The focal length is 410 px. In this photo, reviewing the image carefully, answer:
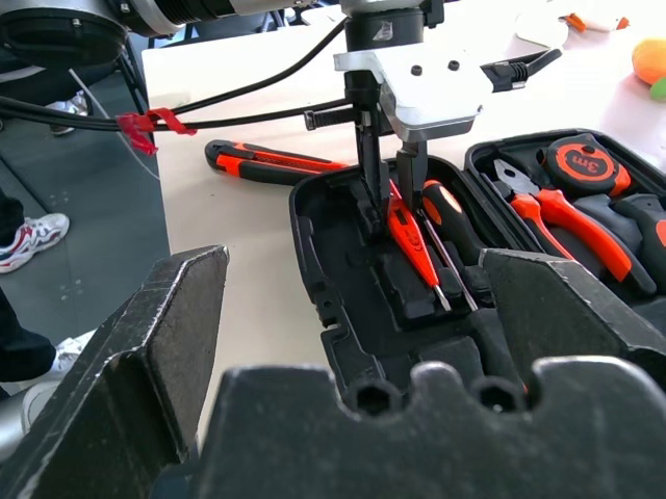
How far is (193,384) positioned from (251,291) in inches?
8.35

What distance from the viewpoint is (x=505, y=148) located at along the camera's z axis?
1.148 ft

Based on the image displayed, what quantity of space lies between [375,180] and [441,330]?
107mm

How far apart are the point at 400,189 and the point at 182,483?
0.26m

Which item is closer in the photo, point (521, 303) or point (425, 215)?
point (521, 303)

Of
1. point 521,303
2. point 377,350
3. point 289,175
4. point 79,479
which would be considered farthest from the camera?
point 289,175

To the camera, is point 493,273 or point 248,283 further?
point 248,283

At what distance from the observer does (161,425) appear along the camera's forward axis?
65 millimetres

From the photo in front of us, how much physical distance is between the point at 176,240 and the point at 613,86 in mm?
482

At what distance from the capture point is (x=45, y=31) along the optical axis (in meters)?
0.24

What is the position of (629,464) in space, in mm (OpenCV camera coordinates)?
(32, 23, 43)

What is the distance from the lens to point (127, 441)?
6.0cm

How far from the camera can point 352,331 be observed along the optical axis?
0.24m

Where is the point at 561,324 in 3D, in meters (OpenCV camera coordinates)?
(0.041, 0.014, 0.072)

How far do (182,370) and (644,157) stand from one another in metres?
0.43

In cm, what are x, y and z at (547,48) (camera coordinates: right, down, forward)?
(28.0, -25.1, 51.7)

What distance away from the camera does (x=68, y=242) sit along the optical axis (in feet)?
3.89

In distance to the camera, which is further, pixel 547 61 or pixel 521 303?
pixel 547 61

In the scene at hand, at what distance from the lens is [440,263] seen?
0.28 meters

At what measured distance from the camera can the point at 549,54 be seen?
234 millimetres

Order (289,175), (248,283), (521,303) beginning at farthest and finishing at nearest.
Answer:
(289,175) → (248,283) → (521,303)

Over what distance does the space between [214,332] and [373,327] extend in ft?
0.56

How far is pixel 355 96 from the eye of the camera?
0.25m
